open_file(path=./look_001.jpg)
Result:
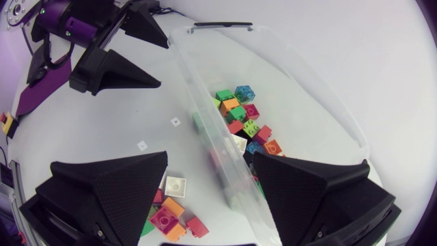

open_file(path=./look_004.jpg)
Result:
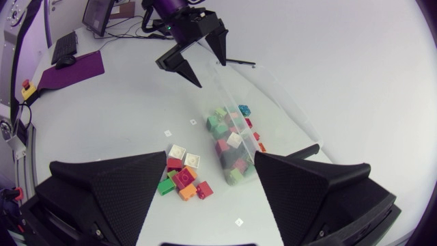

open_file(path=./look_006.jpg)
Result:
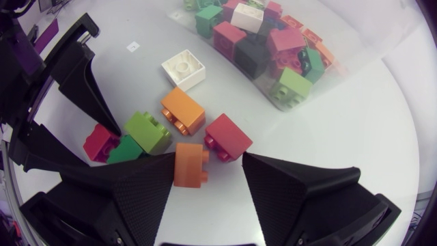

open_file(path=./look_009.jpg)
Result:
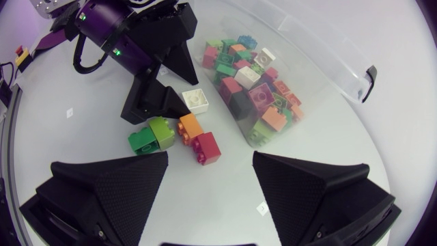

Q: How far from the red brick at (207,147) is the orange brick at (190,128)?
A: My estimate is 3.3 cm.
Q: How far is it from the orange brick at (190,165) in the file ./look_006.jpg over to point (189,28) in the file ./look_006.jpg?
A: roughly 17.6 cm
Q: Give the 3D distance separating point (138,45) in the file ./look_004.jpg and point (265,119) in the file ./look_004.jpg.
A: It comes to 72.7 cm.
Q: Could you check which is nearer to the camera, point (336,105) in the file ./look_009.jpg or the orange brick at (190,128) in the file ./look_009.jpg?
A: The orange brick at (190,128) in the file ./look_009.jpg is in front.
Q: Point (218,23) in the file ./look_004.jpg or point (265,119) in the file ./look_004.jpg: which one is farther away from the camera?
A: It's point (265,119) in the file ./look_004.jpg.
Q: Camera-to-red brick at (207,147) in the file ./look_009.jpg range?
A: That's 17.8 cm.
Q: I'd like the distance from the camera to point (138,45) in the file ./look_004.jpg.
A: It's roughly 70.0 cm from the lens.
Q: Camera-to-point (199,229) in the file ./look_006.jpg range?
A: About 11.2 cm from the camera.
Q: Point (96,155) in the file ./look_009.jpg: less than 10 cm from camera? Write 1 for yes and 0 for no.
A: 0
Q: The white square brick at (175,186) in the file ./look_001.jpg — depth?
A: Roughly 22.4 cm from the viewpoint.
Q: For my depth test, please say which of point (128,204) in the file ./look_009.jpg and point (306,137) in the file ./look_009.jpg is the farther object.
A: Farther: point (306,137) in the file ./look_009.jpg
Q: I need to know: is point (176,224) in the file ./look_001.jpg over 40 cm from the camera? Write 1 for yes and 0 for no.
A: 0
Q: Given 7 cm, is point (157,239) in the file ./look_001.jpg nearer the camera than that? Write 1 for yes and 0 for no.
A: 0
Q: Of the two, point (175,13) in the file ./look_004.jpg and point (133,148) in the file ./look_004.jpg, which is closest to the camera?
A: Point (175,13) in the file ./look_004.jpg, I think.
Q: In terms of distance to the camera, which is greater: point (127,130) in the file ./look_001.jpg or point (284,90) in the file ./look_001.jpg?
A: Point (284,90) in the file ./look_001.jpg sits farther back.
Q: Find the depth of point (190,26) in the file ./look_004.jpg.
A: It's roughly 20.6 cm from the lens.
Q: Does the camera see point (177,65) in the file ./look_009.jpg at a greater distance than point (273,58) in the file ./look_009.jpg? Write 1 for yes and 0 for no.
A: 1
